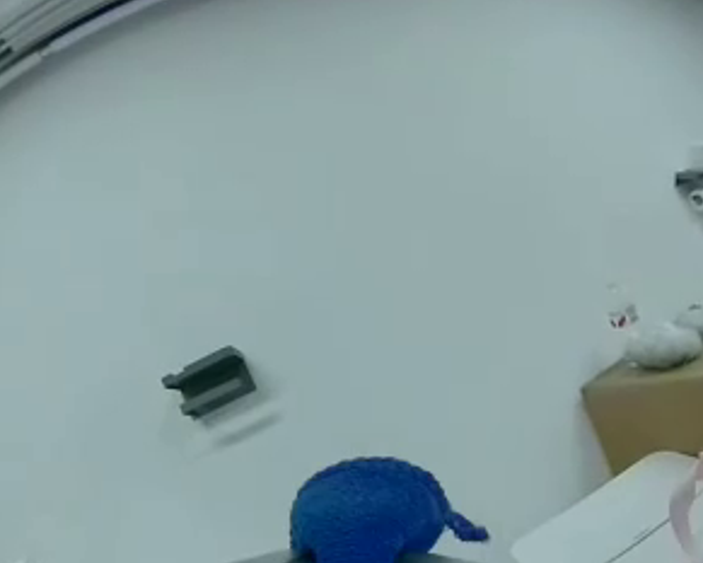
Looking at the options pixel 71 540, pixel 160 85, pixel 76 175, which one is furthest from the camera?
pixel 160 85

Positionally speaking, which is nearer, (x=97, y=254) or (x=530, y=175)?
(x=97, y=254)

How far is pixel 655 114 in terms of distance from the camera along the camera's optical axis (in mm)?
1228

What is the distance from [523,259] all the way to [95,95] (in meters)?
1.499

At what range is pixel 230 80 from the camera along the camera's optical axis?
1.141 metres

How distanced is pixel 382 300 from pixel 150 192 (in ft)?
2.365

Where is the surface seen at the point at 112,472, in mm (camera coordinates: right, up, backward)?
(-606, -441, -725)

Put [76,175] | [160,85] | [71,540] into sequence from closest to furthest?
[71,540] → [76,175] → [160,85]

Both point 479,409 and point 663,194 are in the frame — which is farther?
point 663,194

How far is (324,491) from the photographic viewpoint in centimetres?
9.7

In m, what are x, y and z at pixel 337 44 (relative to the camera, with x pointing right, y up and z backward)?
(-0.052, 0.824, -1.216)

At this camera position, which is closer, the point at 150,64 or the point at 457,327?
the point at 457,327

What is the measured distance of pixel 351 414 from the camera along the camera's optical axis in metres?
0.796

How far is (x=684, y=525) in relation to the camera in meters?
0.281

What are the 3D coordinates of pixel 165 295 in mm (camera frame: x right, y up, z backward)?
(-472, -22, -882)

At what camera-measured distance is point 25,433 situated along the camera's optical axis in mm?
745

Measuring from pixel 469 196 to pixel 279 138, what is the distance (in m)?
0.562

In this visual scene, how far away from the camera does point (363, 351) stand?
0.849 metres

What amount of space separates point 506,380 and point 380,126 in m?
0.800

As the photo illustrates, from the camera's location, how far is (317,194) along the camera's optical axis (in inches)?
39.11

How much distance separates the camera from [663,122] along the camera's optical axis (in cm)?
121.9

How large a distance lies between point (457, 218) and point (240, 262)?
58.2 centimetres

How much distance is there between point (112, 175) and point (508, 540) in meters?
1.502
